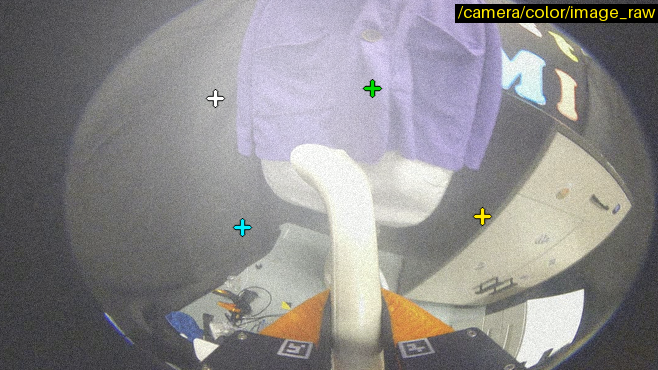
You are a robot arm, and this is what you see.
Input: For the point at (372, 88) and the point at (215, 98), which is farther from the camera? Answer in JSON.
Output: {"estimate": "point at (215, 98)"}
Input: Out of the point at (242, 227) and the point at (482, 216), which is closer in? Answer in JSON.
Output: {"estimate": "point at (482, 216)"}
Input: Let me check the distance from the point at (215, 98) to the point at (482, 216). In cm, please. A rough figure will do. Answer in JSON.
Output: {"estimate_cm": 93}
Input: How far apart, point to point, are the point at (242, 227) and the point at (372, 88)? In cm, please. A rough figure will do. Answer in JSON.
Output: {"estimate_cm": 94}
